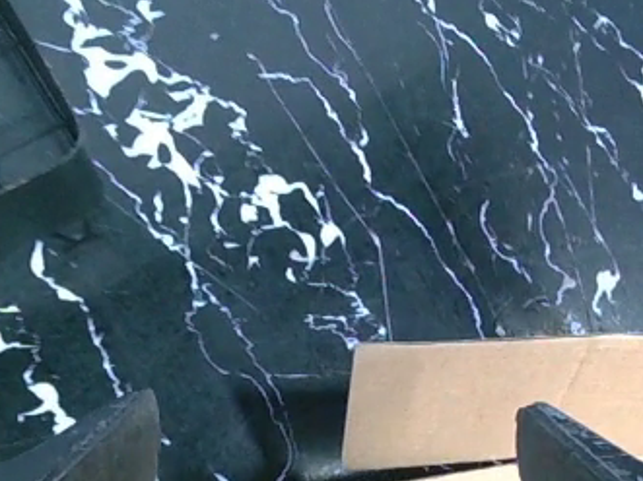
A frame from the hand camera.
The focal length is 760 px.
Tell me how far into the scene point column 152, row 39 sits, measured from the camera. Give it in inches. approx. 12.9 inches
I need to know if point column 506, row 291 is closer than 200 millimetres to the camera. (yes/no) no
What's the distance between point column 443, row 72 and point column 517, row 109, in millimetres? approx. 37 millimetres
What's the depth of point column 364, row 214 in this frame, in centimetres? approx. 32.0 centimetres
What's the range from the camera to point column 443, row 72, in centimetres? approx. 34.6 centimetres
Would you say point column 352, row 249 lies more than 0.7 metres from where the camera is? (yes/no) no
